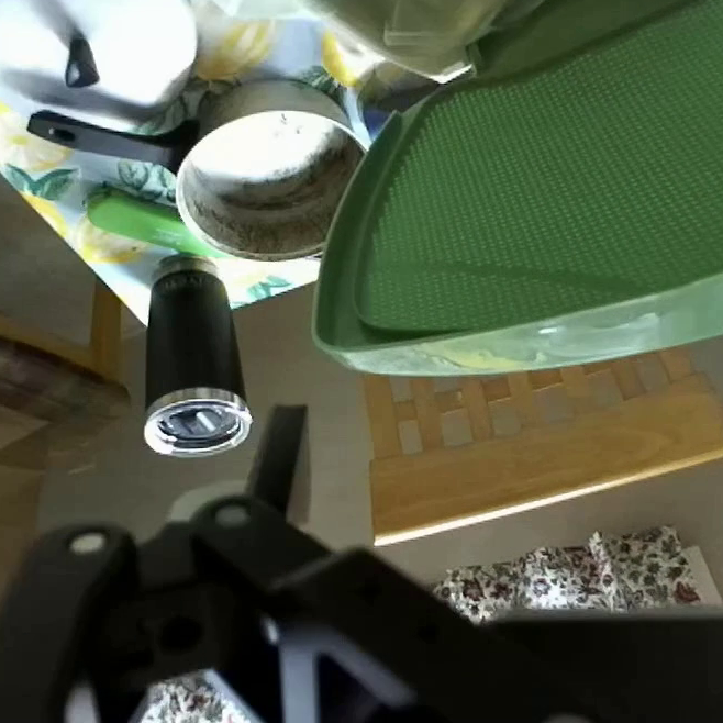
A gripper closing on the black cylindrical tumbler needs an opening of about 8.2 cm.
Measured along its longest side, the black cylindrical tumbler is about 18.6 cm.
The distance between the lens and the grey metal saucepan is 73.1 cm.
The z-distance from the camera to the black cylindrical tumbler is 72.2 cm.
